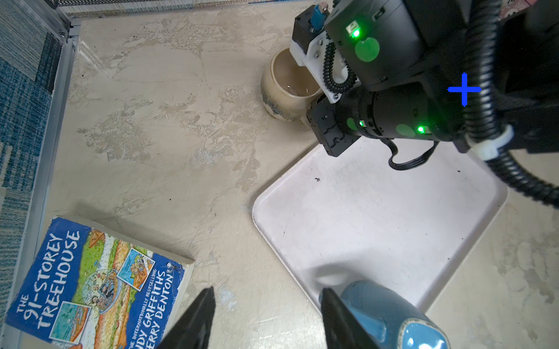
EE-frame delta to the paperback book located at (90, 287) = Left 22.7cm / down 15.5cm / forward 10.3cm.
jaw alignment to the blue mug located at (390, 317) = Right 12.6cm / down 12.8cm.
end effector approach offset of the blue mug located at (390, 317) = 5.1cm.
